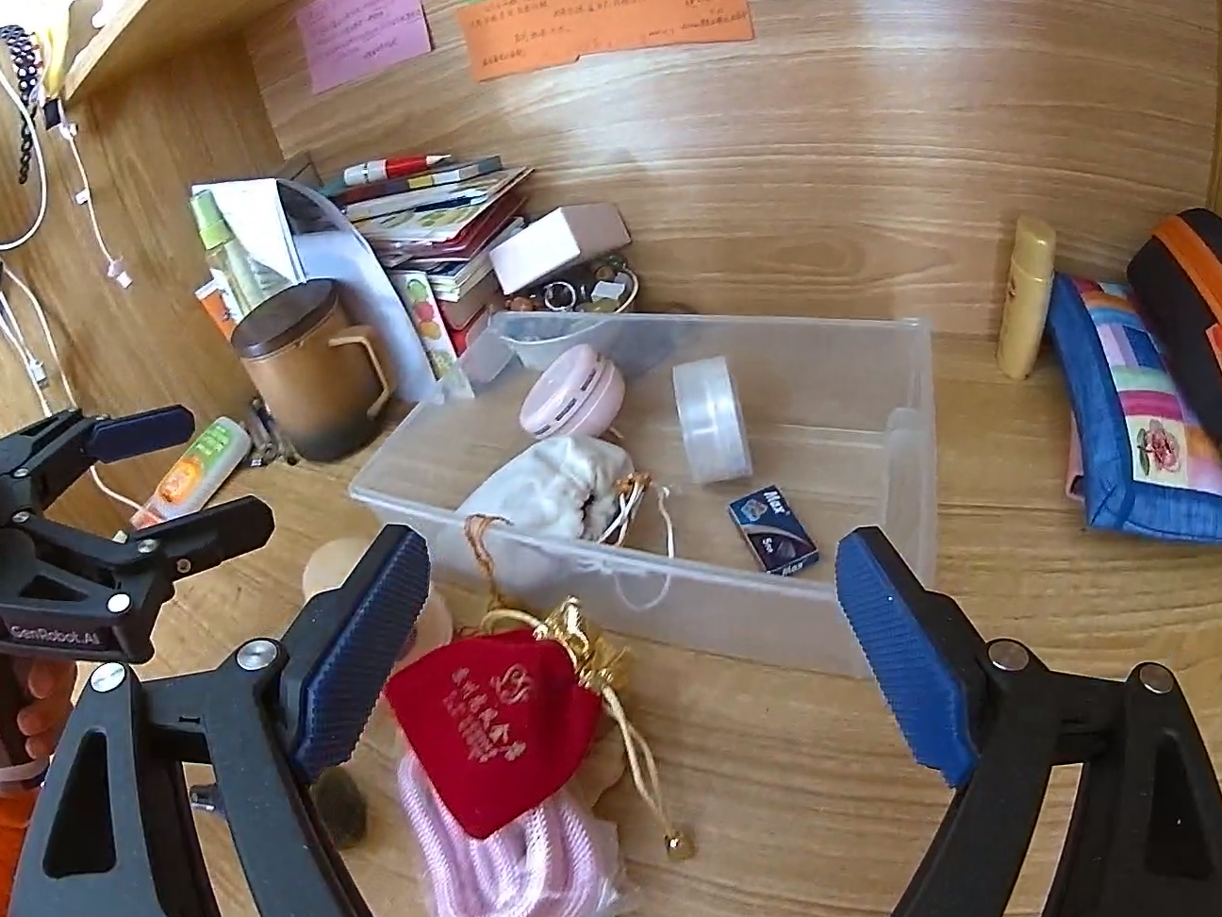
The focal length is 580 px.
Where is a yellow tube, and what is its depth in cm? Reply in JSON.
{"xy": [1026, 294], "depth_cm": 29.0}
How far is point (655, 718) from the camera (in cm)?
21.9
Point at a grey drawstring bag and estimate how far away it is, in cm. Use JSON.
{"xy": [550, 492], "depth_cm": 26.9}
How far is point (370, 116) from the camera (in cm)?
44.0
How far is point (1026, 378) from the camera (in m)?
0.325
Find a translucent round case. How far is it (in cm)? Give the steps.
Pixel: (712, 422)
Endpoints: (699, 359), (723, 481)
Size in the image = √((723 − 699)² + (481 − 359)²) = 124 px
True size ≈ 6.3 cm
Distance = focal length × true size ÷ size in the image = 580 × 6.3 ÷ 124 = 29.5 cm
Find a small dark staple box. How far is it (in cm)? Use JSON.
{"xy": [776, 535], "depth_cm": 26.8}
